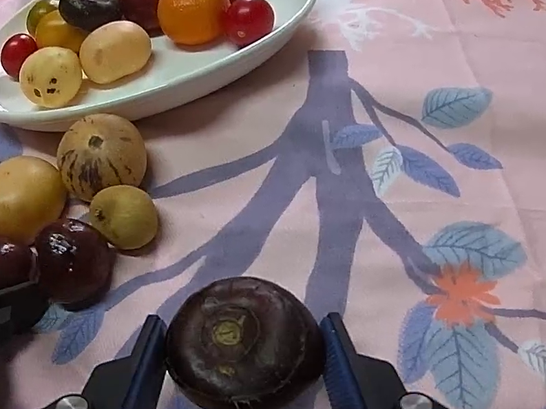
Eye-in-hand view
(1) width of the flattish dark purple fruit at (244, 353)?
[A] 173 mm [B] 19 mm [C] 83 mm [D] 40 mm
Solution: D
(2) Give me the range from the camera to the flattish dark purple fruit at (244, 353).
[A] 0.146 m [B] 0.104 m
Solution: B
